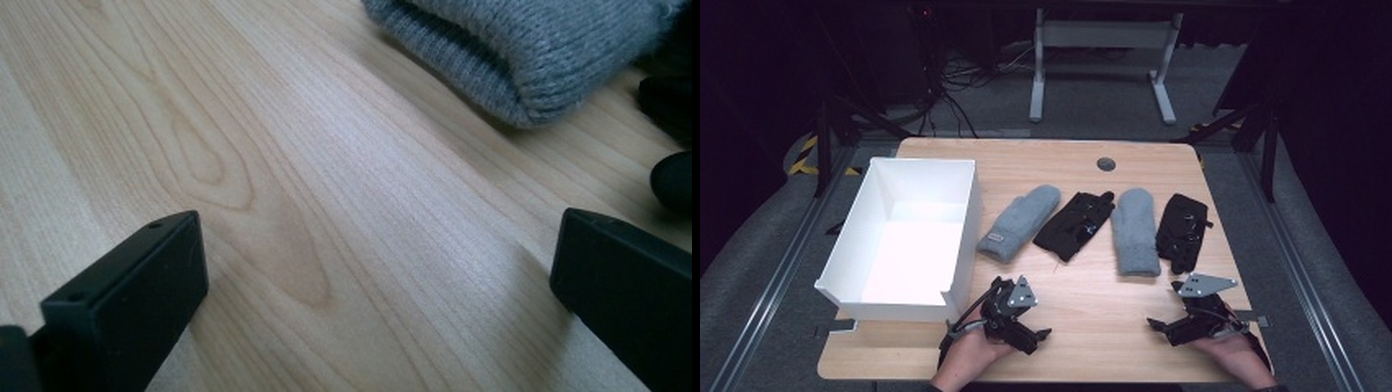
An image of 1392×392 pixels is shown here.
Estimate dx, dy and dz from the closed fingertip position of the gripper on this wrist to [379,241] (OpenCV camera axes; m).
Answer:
(0.001, 0.006, -0.011)

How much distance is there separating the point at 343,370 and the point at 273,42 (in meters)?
0.119

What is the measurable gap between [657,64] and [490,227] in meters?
0.093

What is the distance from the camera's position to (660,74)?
12.6cm

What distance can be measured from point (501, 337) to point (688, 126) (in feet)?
0.306

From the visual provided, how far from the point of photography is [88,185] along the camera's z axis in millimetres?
109

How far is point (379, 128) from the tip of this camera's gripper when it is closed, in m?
0.030

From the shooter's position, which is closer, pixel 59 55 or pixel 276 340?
pixel 276 340

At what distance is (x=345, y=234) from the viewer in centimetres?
10.2

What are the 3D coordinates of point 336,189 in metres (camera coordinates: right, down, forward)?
(-0.003, -0.002, 0.109)

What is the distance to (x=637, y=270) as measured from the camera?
6.1 centimetres

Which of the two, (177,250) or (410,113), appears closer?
(177,250)

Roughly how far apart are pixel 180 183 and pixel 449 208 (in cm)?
8.3

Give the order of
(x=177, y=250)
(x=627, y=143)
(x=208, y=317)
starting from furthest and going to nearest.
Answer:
(x=627, y=143) > (x=208, y=317) > (x=177, y=250)

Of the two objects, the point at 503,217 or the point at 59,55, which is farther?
the point at 59,55

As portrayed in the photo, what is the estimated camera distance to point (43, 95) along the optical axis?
126mm

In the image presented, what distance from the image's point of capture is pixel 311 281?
0.096 metres

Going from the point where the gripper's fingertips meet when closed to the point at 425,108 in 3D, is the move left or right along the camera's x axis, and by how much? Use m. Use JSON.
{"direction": "right", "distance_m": 0.019}

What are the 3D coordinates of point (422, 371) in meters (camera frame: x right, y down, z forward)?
(0.019, 0.043, 0.086)

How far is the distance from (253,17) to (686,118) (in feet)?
0.516

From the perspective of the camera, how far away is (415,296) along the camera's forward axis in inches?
3.72

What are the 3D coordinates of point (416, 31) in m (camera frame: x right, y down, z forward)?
(0.025, -0.058, 0.125)

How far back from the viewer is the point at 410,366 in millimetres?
87

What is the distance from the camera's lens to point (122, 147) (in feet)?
0.379

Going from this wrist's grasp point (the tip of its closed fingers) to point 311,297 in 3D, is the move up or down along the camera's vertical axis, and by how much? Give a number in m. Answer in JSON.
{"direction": "down", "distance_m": 0.021}

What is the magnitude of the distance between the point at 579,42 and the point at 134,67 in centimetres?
14.7

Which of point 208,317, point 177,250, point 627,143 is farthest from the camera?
point 627,143
